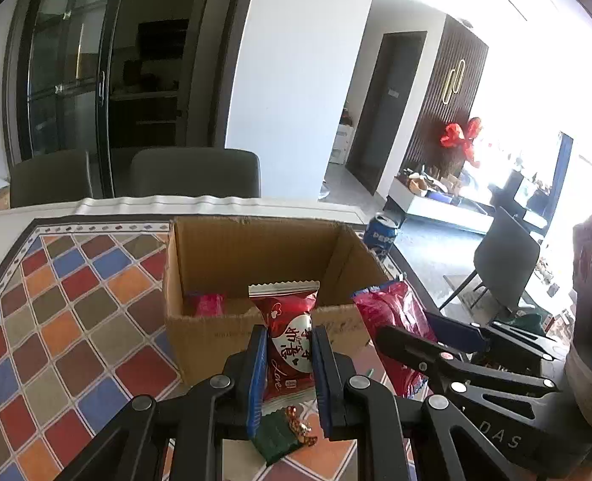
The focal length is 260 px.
Question: I'd like to know which is nearer the camera: pixel (268, 154) or pixel (137, 77).
Answer: pixel (268, 154)

Question: How far from the camera would you say pixel (298, 437) is in cm? Just the number.
Answer: 22.9

Question: What's the camera depth reading for pixel (150, 319) in cm? Just the number.
Answer: 32.5

Question: What distance separates pixel (470, 188) from the camera in cm? Just the number.
Answer: 258.1

Question: Range to pixel (418, 376) in cm? Just the number.
Answer: 13.2

Question: camera to pixel (153, 377) distance pls
Answer in cm. Just the number.
Answer: 25.7

Question: Between pixel (418, 376) and pixel (470, 188), how far is it in cm? Just the number.
Answer: 325.5

